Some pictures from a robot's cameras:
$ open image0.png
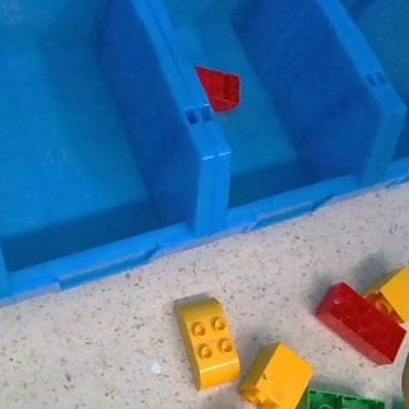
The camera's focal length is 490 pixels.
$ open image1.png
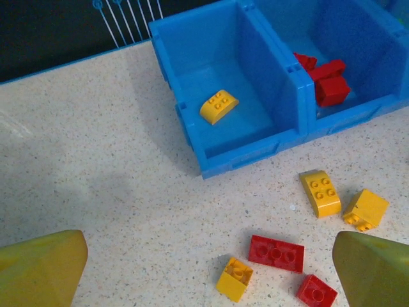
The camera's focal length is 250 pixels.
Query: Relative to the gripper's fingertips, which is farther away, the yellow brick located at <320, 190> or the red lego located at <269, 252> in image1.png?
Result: The yellow brick
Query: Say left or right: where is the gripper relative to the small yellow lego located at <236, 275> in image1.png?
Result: Left
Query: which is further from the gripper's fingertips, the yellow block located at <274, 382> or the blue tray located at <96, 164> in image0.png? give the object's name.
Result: The blue tray
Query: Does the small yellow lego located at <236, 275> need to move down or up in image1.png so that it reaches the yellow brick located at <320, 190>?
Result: Up
